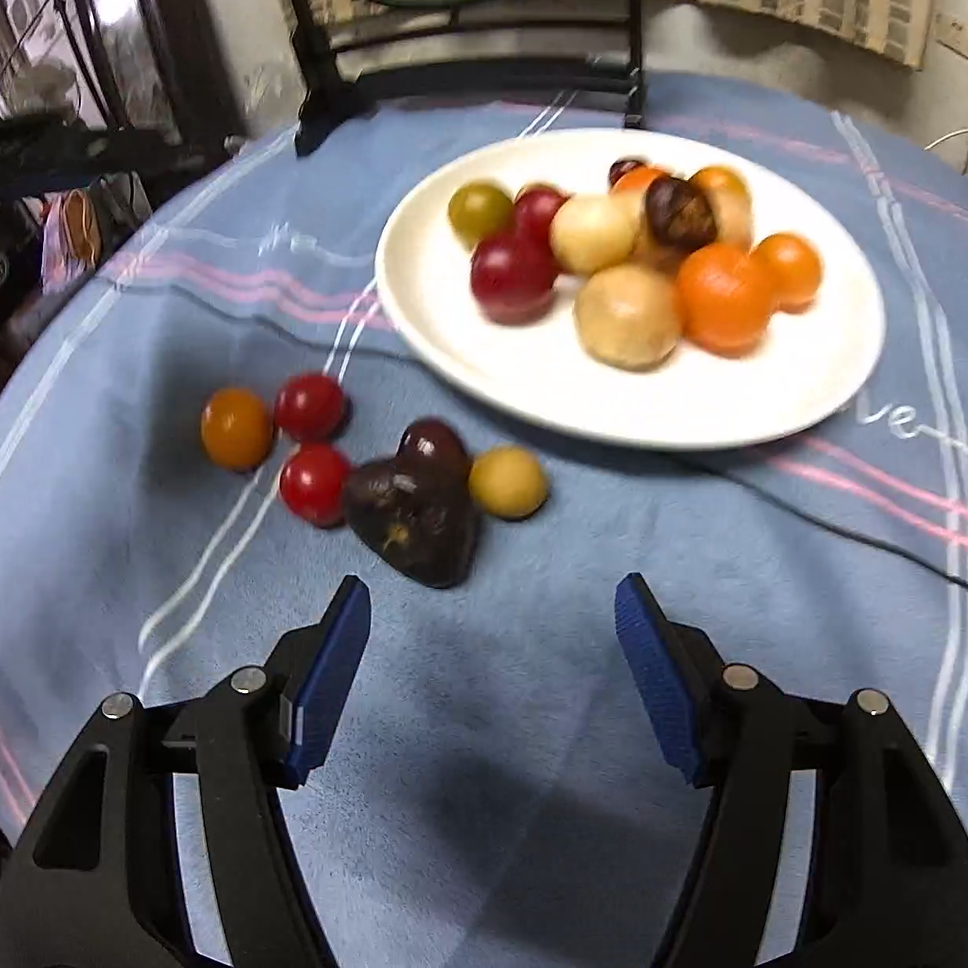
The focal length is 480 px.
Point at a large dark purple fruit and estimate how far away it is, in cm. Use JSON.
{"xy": [404, 506], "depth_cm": 14.5}
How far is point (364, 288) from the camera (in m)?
0.25
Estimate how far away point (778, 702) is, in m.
0.06
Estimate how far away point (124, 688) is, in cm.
14.8
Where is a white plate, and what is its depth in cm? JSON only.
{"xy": [817, 358], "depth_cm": 17.8}
